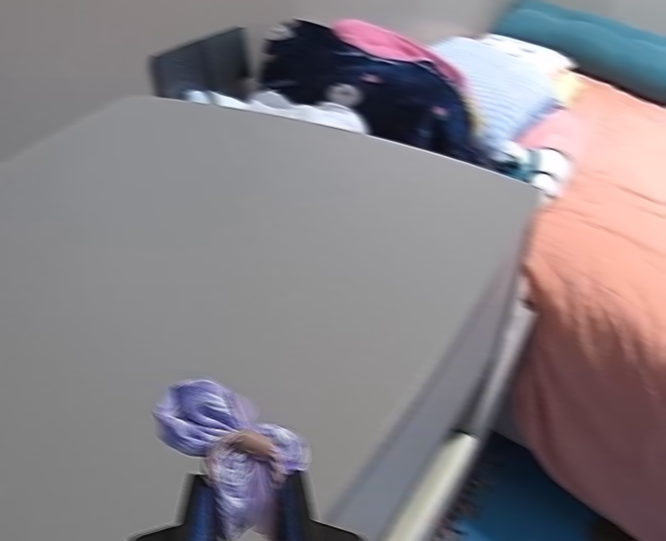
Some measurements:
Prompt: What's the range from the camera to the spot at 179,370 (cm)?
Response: 25.3

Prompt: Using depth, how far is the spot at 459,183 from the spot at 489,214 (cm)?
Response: 4.7

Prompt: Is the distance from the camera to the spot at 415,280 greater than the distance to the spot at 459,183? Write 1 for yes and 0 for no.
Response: 0

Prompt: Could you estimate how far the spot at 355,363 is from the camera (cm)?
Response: 25.8

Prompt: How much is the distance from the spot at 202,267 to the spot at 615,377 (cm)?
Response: 67.7

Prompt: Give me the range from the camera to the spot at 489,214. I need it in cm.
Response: 36.7

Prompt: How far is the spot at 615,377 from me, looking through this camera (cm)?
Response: 72.3

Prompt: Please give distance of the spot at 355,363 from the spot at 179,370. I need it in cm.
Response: 8.8

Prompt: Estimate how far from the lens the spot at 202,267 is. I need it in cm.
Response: 32.0

